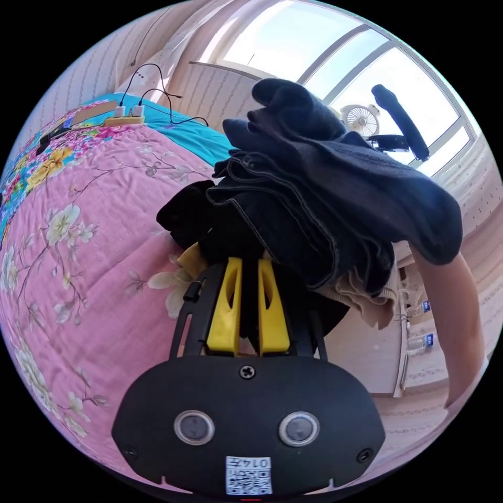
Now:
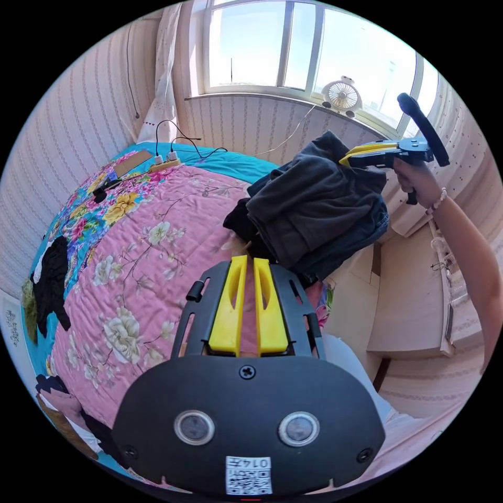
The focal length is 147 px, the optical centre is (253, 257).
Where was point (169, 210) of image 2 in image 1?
[89, 185]
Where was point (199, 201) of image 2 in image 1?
[137, 180]
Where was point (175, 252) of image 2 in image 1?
[73, 272]
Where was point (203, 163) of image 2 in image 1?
[169, 130]
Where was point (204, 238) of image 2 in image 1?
[122, 255]
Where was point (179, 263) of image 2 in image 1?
[77, 296]
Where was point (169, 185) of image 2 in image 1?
[112, 146]
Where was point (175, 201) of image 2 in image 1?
[103, 172]
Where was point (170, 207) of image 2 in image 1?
[92, 180]
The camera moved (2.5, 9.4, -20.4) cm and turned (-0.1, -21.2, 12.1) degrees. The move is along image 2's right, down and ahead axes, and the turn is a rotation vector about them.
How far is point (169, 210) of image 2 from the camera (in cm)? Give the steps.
In image 1: (89, 185)
Lens distortion: too large to triangulate
Estimated depth ≈ 50.4 cm
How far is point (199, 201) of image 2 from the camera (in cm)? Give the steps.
In image 1: (137, 180)
Lens distortion: too large to triangulate
Estimated depth ≈ 52.9 cm
